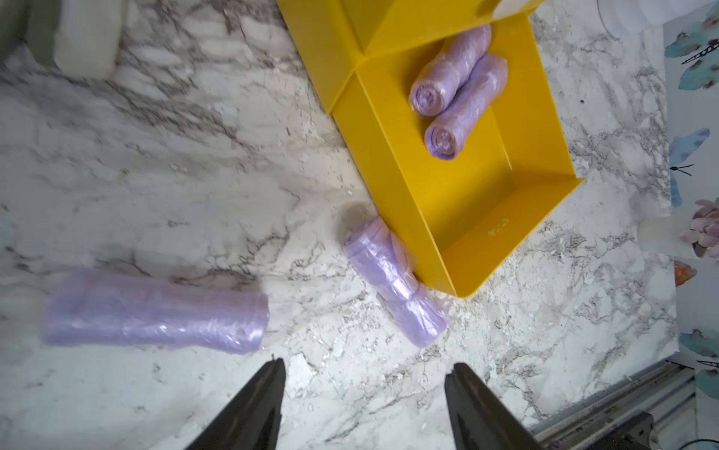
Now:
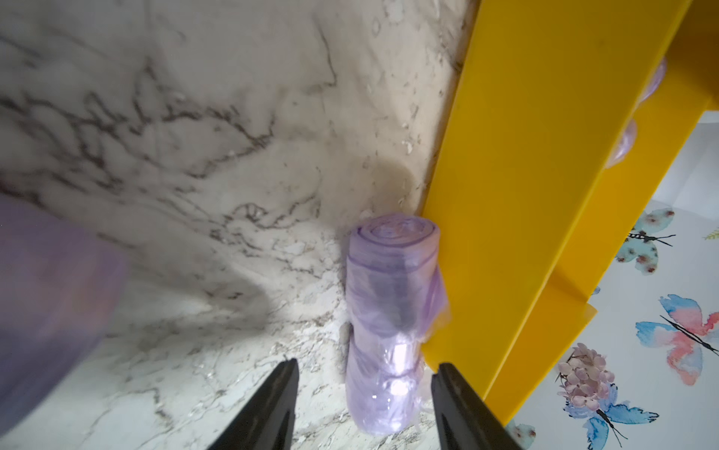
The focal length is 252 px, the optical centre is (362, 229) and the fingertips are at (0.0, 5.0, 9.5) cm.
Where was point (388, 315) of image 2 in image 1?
[377, 271]
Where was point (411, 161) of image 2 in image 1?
[355, 196]
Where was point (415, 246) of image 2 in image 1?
[363, 233]
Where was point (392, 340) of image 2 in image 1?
[389, 282]
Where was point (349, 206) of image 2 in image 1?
[337, 236]
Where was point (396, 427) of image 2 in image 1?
[434, 332]
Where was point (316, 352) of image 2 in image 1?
[370, 316]
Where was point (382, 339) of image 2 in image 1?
[385, 284]
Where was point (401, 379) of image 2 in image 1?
[412, 301]
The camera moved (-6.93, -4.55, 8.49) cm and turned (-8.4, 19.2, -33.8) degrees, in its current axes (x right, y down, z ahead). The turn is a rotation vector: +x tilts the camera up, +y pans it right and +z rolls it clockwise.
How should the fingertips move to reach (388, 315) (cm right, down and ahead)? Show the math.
Same point in image 1: (377, 271)
Lens distortion: small
Without the rotation = (377, 271) rotated by (8.4, -19.2, 33.8) degrees = (279, 213)
Parallax in x = 279 - 388 = -109 px
Pixels from centre = 279 - 362 = -83 px
Depth = (focal length × move right - pixels from centre × move ahead) / parallax = (252 × (-6.93) - (-83) × 8.49) / (-109) = (-1746.36 - (-704.67)) / (-109) = -1041.69 / (-109) = 9.6 cm
Right of the camera ≈ 1.0 cm
Down from the camera ≈ 3.0 cm
From the fingertips = (right, down, depth) - fingertips = (1.0, 3.0, 9.6) - (0.0, 5.0, 9.5) = (1.0, -2.0, 0.1) cm
If I closed now, would that point be between the fingertips? maybe
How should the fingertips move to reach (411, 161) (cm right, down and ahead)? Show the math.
Same point in image 1: (355, 196)
Lens distortion: small
Without the rotation = (355, 196) rotated by (8.4, -19.2, 33.8) degrees = (303, 133)
Parallax in x = 303 - 411 = -108 px
Pixels from centre = 303 - 362 = -59 px
Depth = (focal length × move right - pixels from centre × move ahead) / parallax = (252 × (-6.93) - (-59) × 8.49) / (-108) = (-1746.36 - (-500.91)) / (-108) = -1245.45 / (-108) = 11.5 cm
Right of the camera ≈ 2.3 cm
Down from the camera ≈ -2.9 cm
From the fingertips = (right, down, depth) - fingertips = (2.3, -2.9, 11.5) - (0.0, 5.0, 9.5) = (2.3, -7.9, 2.0) cm
If I closed now, would that point be between the fingertips? no
